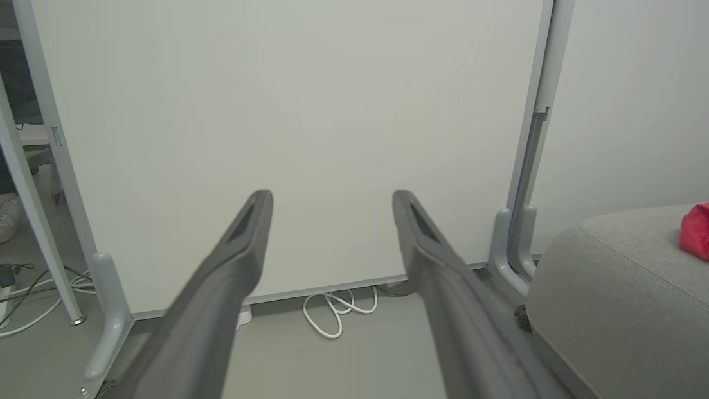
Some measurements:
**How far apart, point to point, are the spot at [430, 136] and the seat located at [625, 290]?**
About 16.9 inches.

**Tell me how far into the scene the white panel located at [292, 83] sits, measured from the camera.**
About 23.2 inches.

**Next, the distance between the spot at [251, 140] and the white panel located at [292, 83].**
About 5.5 inches.

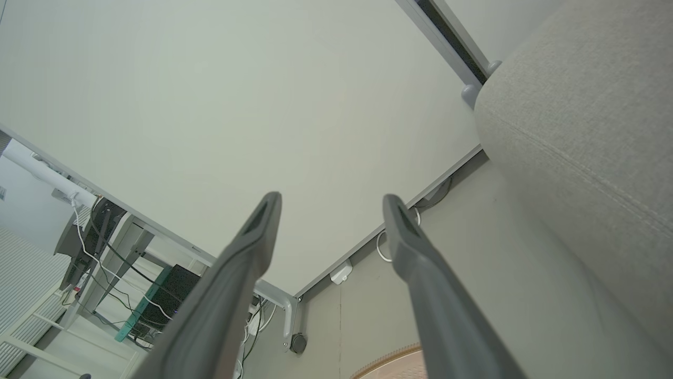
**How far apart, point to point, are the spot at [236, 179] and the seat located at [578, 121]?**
About 30.4 inches.

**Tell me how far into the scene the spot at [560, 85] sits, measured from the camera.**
About 10.5 inches.

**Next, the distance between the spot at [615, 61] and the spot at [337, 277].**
About 36.8 inches.

